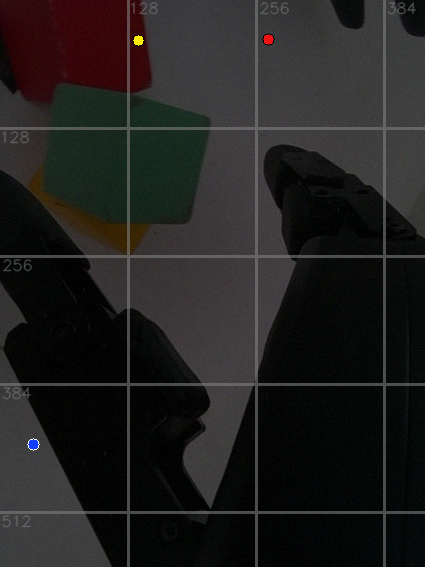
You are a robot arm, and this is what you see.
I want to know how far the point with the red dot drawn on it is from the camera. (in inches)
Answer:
13.8
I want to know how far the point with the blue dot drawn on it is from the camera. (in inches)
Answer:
11.8
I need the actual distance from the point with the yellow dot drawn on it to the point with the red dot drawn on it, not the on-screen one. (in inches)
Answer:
7.2
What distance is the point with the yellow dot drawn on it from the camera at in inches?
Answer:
8.1
